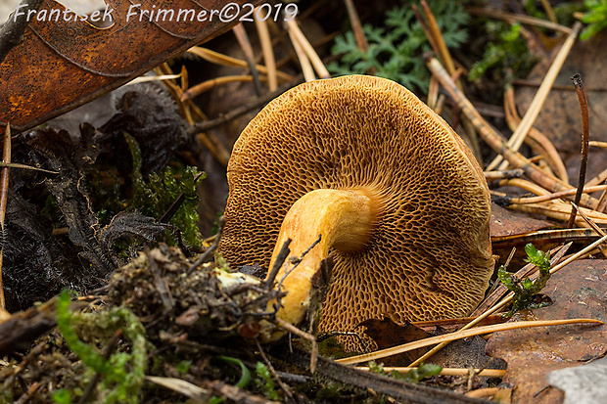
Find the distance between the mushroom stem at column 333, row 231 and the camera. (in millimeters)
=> 127 millimeters.
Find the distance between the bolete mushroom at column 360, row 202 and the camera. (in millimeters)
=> 133 millimeters.
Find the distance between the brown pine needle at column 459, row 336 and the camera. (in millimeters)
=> 122 millimeters.
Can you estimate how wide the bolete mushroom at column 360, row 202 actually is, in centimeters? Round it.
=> 5 centimeters.
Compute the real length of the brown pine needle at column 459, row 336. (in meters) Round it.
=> 0.05 meters.
